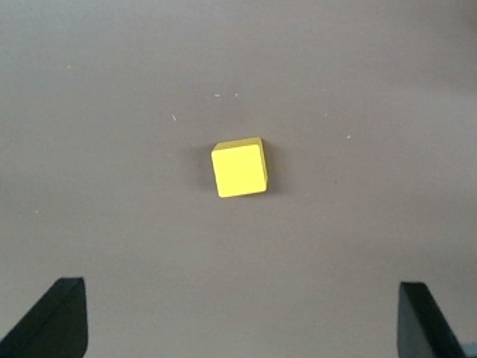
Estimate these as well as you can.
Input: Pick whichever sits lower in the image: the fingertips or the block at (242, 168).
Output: the fingertips
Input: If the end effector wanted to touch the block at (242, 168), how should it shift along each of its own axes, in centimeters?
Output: 2.6 centimeters to the left, 5.2 centimeters down, 37.6 centimeters forward
